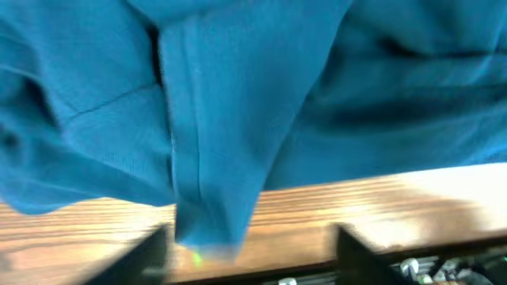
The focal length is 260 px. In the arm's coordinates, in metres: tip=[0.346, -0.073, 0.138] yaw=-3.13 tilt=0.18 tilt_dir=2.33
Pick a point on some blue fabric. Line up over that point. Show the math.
Blue fabric: at (326, 89)
Going straight down, the gripper lands at: (232, 88)
Offset right in the picture ~ 0.078 m
Offset up in the picture ~ -0.001 m
Picture right, in the arm's axes = (cos(yaw), sin(yaw)) = (cos(-3.13), sin(-3.13)) = (-1.000, -0.012)
Picture up, in the arm's axes = (-sin(yaw), cos(yaw)) = (0.012, -1.000)
Move = offset right * picture right + offset up * picture up = 0.078 * (-1.000, -0.012) + (-0.001) * (0.012, -1.000) = (-0.078, 0.000) m
New position = tip + move = (0.346, -0.073) + (-0.078, 0.000) = (0.268, -0.073) m
Length of the move = sqrt((-0.078)**2 + 0.000**2) = 0.078 m
Lined up before moving (within 0.02 m)? 0.078 >= 0.02, so no
